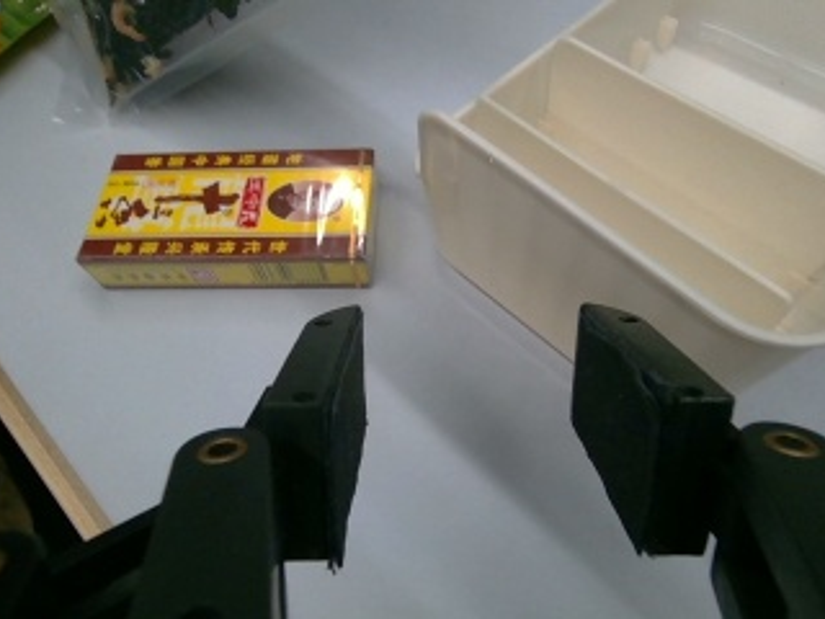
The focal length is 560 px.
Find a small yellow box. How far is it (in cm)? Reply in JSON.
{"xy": [230, 215], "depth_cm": 23.4}
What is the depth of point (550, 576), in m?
0.184
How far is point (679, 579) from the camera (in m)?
0.181
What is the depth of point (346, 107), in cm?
29.6
